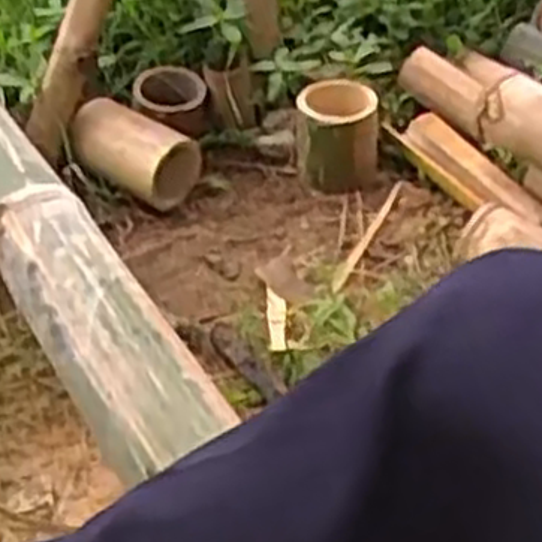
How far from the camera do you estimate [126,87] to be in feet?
3.731

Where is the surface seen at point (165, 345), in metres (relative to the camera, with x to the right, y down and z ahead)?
(-0.070, 0.048, 0.742)

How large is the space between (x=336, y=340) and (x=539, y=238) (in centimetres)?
20.7

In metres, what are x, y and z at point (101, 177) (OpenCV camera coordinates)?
(-0.167, -0.093, 1.077)

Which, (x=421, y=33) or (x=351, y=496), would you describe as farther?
(x=421, y=33)

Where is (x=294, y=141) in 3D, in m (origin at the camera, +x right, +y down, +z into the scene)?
(0.024, -0.134, 1.114)

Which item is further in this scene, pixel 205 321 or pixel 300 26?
pixel 300 26

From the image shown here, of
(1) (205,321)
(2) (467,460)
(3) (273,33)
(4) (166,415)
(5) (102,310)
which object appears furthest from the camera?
(3) (273,33)

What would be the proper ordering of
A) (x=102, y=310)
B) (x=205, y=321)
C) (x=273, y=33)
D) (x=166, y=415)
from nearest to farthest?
(x=166, y=415) < (x=102, y=310) < (x=205, y=321) < (x=273, y=33)

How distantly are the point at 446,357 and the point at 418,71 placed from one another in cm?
71.4

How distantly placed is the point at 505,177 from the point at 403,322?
0.575 m

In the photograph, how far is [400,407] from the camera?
50.5 cm

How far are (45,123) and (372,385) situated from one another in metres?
0.626

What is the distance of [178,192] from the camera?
1.090 meters

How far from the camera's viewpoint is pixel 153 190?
3.546 feet

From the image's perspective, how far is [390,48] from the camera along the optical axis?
119.6 cm

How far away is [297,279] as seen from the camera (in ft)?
3.281

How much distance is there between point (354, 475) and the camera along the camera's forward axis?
1.650ft

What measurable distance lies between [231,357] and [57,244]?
7.06 inches

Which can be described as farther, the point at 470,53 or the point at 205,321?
the point at 470,53

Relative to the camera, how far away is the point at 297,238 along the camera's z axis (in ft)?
3.441

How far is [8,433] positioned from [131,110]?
14.84 inches

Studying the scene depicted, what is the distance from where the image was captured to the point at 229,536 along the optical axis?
1.701 feet
